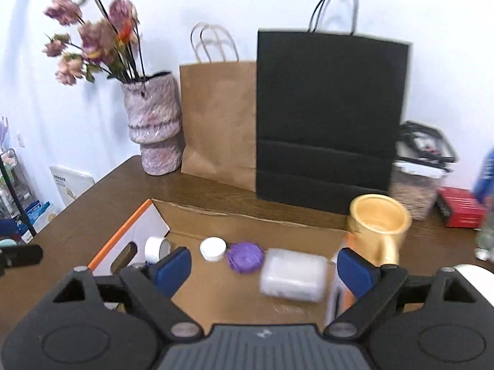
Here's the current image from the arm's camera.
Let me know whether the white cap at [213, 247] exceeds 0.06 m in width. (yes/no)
No
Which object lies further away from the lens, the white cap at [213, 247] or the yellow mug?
The white cap is further away.
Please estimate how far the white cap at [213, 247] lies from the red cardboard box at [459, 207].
They're about 0.477 m apart.
